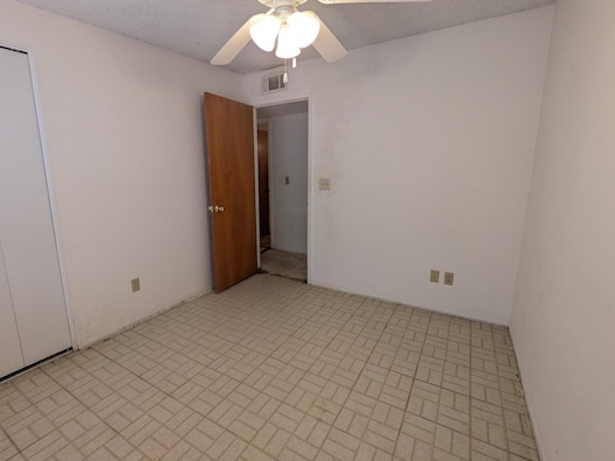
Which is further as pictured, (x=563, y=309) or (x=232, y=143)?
(x=232, y=143)

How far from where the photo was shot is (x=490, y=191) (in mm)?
2321

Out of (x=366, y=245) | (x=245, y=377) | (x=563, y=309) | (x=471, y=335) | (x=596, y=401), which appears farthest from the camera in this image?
(x=366, y=245)

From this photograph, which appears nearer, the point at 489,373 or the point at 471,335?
the point at 489,373

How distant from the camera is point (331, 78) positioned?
2668 millimetres

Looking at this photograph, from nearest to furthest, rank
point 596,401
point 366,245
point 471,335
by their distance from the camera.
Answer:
point 596,401 → point 471,335 → point 366,245

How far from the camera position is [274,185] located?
4.48 meters

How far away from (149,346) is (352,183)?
218 centimetres

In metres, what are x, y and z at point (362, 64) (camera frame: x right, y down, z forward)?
(0.46, -1.44, 2.53)

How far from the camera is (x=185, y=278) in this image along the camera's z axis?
274cm

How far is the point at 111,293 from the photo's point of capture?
6.96ft

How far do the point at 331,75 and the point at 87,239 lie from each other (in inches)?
96.6

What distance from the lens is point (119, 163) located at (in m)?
2.07

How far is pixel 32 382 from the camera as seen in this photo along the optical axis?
164 cm

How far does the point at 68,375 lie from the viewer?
171cm

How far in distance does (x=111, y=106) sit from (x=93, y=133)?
0.82 ft

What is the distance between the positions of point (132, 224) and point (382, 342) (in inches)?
85.0

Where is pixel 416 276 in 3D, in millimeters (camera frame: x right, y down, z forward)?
(949, 407, 2682)

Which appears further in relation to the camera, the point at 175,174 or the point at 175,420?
the point at 175,174

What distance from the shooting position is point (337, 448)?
137 centimetres

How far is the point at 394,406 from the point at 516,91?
2.23 metres

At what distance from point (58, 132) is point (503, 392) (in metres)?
3.14

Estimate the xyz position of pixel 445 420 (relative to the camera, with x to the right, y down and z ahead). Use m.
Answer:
(0.69, 0.97, 1.56)
